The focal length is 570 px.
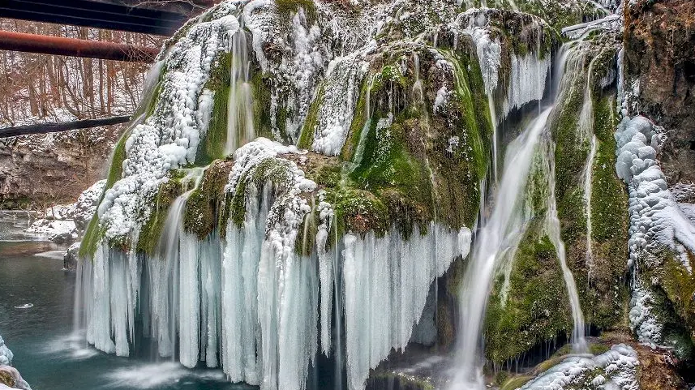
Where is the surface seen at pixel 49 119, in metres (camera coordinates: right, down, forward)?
(-13.61, -3.45, 25.99)

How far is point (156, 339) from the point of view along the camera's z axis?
7.31 meters

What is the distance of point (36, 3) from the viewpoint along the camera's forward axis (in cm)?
951

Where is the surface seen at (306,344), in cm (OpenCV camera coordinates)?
(-41, 152, 580)

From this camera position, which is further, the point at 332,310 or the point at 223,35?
the point at 223,35

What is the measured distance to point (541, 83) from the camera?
7146 millimetres

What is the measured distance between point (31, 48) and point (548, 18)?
25.3 ft

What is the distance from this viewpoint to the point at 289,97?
8421 mm

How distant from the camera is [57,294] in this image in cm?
1059

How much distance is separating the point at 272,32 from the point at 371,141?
3.01 metres

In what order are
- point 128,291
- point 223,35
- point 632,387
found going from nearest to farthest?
point 632,387, point 128,291, point 223,35

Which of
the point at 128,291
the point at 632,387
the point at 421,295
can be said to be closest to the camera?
the point at 632,387

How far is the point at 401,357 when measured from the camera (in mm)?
6339

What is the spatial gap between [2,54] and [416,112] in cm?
2730

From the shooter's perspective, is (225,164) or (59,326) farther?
(59,326)

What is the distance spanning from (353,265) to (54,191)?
1992cm

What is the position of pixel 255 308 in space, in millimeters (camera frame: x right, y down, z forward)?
(-993, 1219, 6096)

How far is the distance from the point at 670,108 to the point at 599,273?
1.90 metres

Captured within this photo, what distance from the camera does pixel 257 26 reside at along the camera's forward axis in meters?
8.31

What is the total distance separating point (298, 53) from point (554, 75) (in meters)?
3.67

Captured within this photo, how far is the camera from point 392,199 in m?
5.82

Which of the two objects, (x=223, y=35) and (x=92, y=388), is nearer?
(x=92, y=388)

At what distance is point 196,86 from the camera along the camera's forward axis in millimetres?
7981
